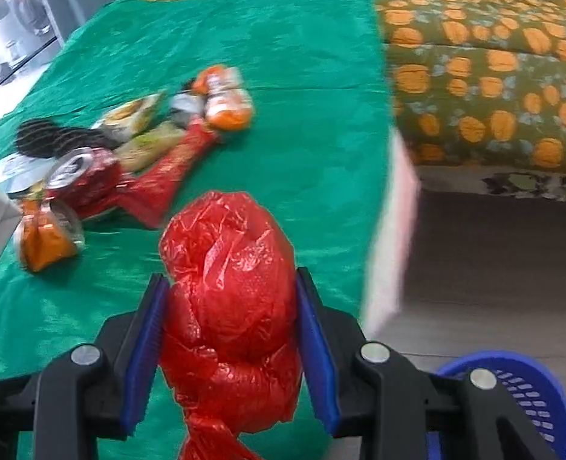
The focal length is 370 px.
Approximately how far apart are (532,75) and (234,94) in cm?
44.8

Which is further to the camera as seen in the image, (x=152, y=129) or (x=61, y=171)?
(x=152, y=129)

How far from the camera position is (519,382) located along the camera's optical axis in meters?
0.392

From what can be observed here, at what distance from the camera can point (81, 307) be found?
25.3 cm

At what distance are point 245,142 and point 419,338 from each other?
52.7cm

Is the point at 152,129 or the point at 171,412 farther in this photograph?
the point at 152,129

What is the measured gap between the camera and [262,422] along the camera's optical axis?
0.105m

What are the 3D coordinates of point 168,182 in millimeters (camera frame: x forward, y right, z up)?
(304, -97, 40)

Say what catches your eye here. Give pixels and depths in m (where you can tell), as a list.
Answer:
- blue perforated basket (526, 402)
- crumpled red plastic bag (230, 310): 0.104 m
- bed (529, 51): 0.438 m

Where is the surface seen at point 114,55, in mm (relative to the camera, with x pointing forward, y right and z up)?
(597, -312, 328)

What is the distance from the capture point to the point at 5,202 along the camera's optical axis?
12.8cm

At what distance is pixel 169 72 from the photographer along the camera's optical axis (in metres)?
0.495

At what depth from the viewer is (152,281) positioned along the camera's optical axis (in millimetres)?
109

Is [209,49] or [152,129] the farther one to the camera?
[209,49]

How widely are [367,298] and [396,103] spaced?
0.364 metres

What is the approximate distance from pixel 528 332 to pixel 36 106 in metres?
1.034

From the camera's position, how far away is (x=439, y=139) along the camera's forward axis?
495 millimetres

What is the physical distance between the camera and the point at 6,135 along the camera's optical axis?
1.568 ft
